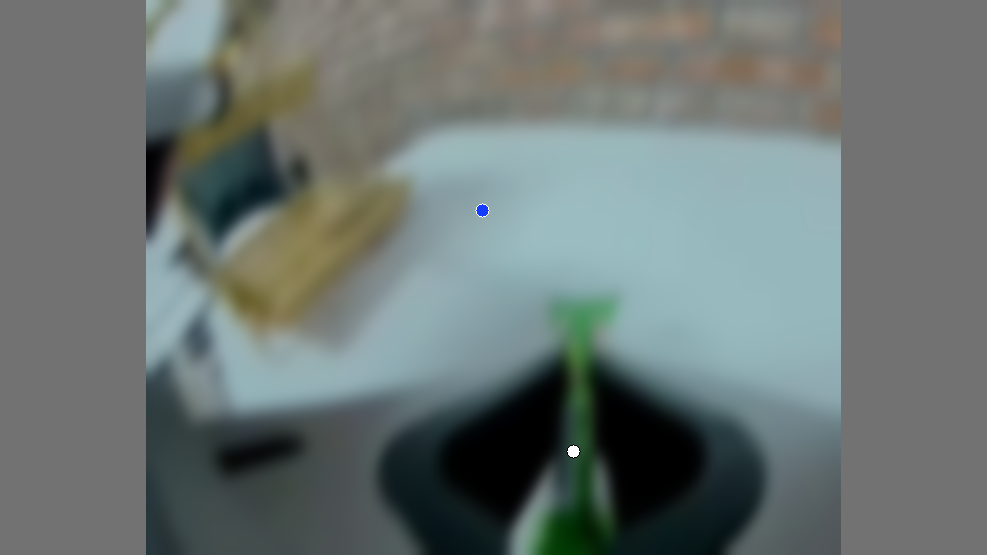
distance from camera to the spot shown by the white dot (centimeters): 10.2
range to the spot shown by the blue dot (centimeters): 36.1
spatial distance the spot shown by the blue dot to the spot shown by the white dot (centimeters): 29.9
